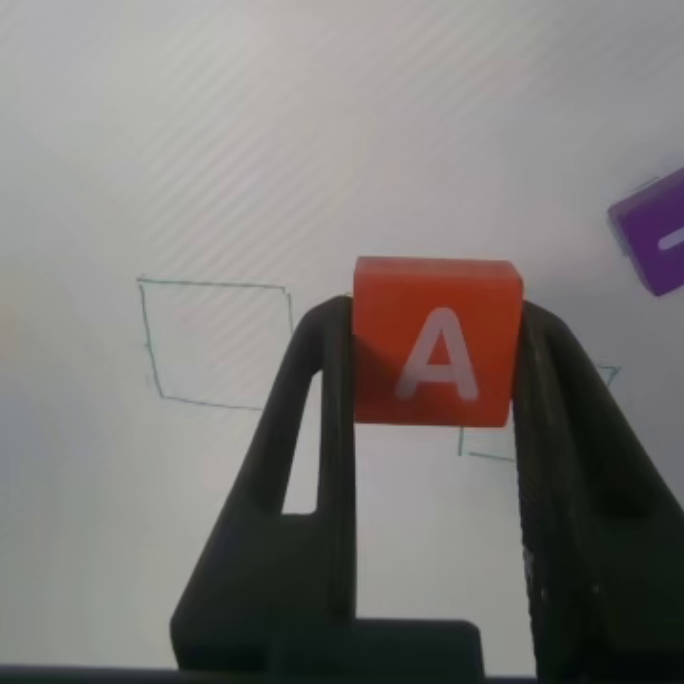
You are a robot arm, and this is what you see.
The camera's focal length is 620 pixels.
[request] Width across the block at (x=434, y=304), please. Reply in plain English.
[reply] Best guess: 2.9 centimeters.
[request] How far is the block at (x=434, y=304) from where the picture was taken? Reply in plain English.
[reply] 11.0 centimeters.
